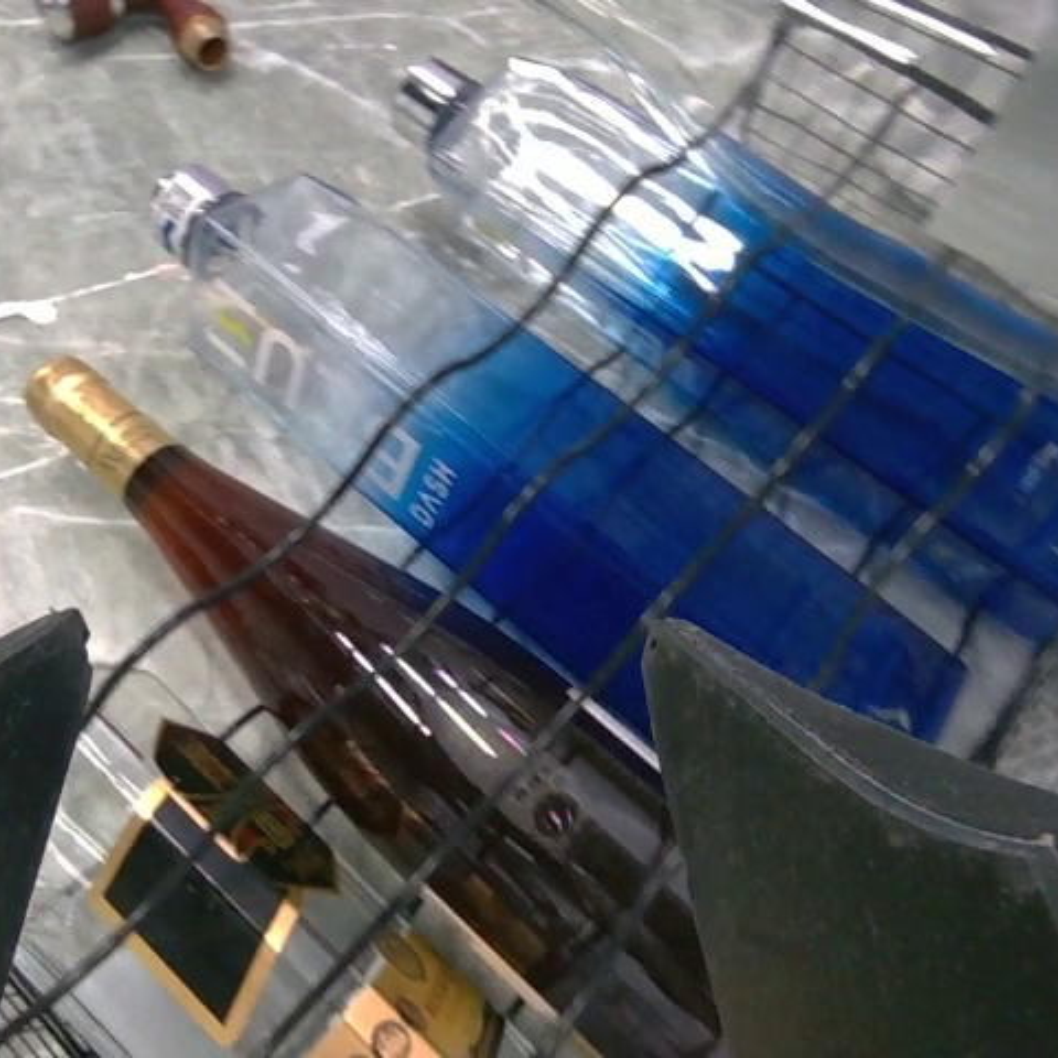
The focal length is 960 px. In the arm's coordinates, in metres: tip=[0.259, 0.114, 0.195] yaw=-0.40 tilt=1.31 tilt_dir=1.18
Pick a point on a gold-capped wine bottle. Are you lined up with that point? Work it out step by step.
Gold-capped wine bottle: pixel (415, 748)
Going straight down, the gripper lands at: (387, 789)
Gap right in the picture ≈ 0.007 m
Gap up in the picture ≈ 0.011 m
Picture right, in the arm's axes = (cos(yaw), sin(yaw)) = (cos(-0.40), sin(-0.40)) = (0.921, -0.389)
Picture up, in the arm's axes = (-sin(yaw), cos(yaw)) = (0.389, 0.921)
Move = gap right * picture right + gap up * picture up = 0.007 * (0.921, -0.389) + 0.011 * (0.389, 0.921) = (0.011, 0.007) m
Goal = tip + move = (0.259, 0.114) + (0.011, 0.007) = (0.270, 0.121) m
Length of the move = sqrt(0.011^2 + 0.007^2) = 0.013 m
Lined up (within 0.02 m)? 0.013 < 0.02, so yes
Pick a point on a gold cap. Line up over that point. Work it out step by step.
Gold cap: pixel (84, 413)
Going straight down, the gripper lands at: (387, 789)
Gap right in the picture ≈ -0.109 m
Gap up in the picture ≈ 0.132 m
Picture right, in the arm's axes = (cos(yaw), sin(yaw)) = (cos(-0.40), sin(-0.40)) = (0.921, -0.389)
Picture up, in the arm's axes = (-sin(yaw), cos(yaw)) = (0.389, 0.921)
Move = gap right * picture right + gap up * picture up = -0.109 * (0.921, -0.389) + 0.132 * (0.389, 0.921) = (-0.049, 0.164) m
Goal = tip + move = (0.259, 0.114) + (-0.049, 0.164) = (0.210, 0.278) m
Length of the move = sqrt((-0.049)^2 + 0.164^2) = 0.171 m
Already lined up (within 0.02 m)? 0.171 >= 0.02, so no
